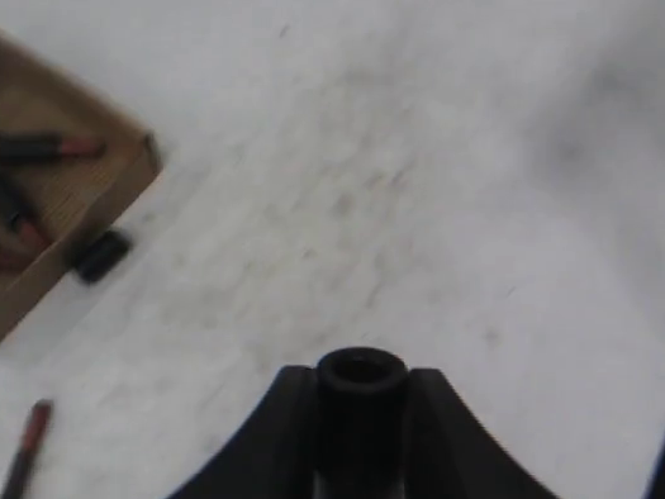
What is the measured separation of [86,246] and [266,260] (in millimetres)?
114

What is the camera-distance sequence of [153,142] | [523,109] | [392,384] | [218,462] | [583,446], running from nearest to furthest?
[218,462]
[392,384]
[583,446]
[153,142]
[523,109]

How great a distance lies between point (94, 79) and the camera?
479mm

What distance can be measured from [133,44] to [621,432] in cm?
44.3

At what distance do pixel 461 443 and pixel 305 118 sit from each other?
407 millimetres

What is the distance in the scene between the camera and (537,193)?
452mm

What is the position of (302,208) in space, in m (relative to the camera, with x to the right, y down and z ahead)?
(-0.021, -0.029, 0.439)

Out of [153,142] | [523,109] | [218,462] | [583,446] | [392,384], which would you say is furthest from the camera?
[523,109]

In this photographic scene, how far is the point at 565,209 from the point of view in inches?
17.62

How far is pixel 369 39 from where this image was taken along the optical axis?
1.662 ft

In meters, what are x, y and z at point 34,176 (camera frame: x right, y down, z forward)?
(-0.203, -0.050, 0.438)

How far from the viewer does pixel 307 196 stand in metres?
0.44

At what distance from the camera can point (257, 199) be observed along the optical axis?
0.44 metres

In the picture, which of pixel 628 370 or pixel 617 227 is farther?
pixel 617 227

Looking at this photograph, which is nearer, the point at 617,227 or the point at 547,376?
the point at 547,376

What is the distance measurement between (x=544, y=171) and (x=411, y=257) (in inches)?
4.96

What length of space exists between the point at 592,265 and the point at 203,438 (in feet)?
0.92

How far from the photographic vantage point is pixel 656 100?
19.35 inches

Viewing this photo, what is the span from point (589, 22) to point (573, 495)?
1.242 ft

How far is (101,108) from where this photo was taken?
1.346 ft

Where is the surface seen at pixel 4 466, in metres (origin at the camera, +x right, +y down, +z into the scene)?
(-0.181, 0.120, 0.358)

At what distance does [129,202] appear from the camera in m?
0.43
